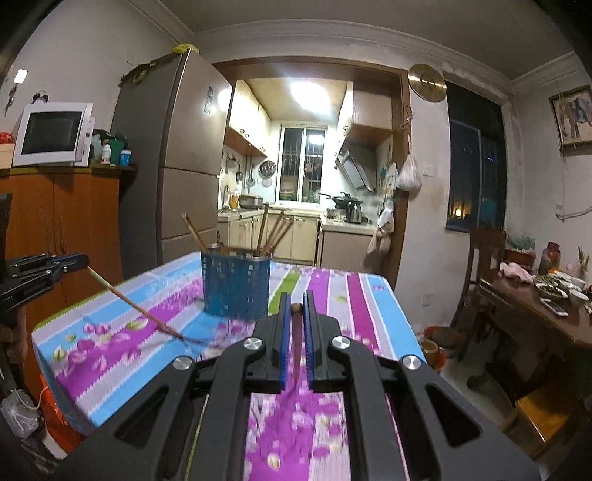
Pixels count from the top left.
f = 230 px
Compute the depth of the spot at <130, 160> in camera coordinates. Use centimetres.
93.5 cm
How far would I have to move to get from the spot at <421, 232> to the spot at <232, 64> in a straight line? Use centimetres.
201.6 cm
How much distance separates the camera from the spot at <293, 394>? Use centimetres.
27.0 cm
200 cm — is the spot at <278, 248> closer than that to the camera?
no
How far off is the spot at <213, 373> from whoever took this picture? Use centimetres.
6.7 cm
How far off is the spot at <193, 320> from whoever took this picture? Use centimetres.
42.7 cm
